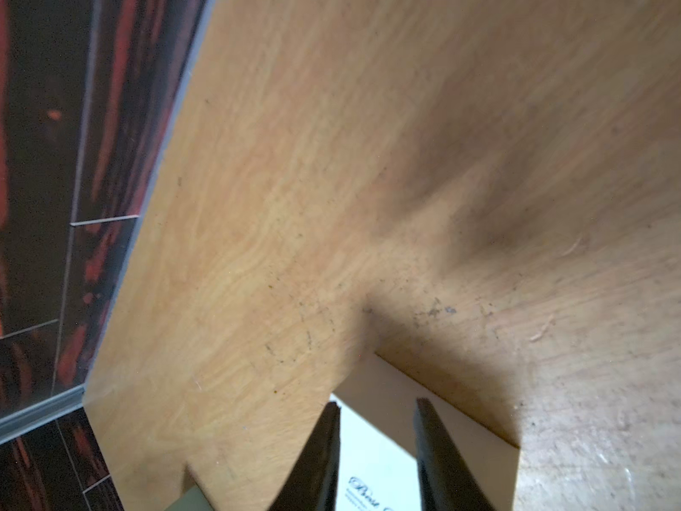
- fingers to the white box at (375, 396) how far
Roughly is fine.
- Distance is 0.04 m.
